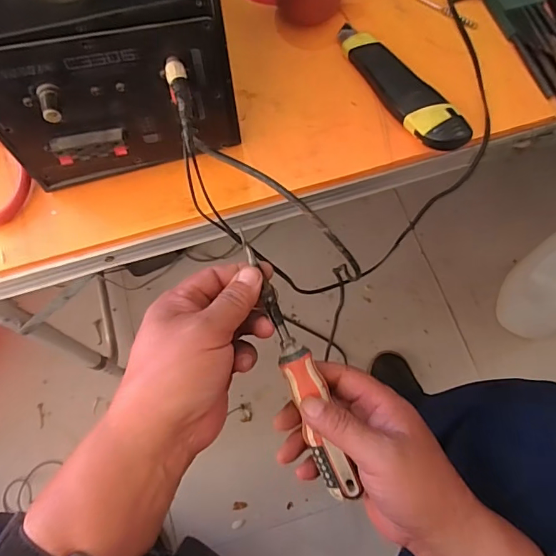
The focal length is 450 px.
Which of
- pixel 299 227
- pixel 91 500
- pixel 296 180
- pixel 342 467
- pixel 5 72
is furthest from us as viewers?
pixel 299 227

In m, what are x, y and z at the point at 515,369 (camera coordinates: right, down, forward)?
(0.442, 0.170, 0.832)

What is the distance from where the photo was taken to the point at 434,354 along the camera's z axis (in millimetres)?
831

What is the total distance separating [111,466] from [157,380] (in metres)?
0.050

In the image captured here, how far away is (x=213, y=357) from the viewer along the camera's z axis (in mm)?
267

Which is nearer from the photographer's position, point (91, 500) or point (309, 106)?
point (91, 500)

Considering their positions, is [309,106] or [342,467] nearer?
[342,467]

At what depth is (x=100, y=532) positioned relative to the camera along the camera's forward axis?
23.2 centimetres

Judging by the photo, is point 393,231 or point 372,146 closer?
point 372,146

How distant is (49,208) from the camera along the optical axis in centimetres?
37.0

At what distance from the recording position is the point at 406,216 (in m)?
0.962

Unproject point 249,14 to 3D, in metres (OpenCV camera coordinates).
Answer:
(-0.027, -0.254, 0.443)

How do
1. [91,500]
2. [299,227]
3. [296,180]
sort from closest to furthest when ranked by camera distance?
[91,500] → [296,180] → [299,227]

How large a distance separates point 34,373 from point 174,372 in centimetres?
72.4

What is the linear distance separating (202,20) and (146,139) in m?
0.104

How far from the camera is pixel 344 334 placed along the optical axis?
0.884m

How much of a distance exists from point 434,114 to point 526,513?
1.016 ft

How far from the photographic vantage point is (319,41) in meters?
0.430

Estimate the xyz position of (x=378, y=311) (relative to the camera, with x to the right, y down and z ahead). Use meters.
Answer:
(0.200, 0.067, 0.898)

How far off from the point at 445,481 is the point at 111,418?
0.670 ft

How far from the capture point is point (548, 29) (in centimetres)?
40.4

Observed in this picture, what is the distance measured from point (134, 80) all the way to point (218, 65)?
5.5 centimetres

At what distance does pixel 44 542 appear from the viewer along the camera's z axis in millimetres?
226
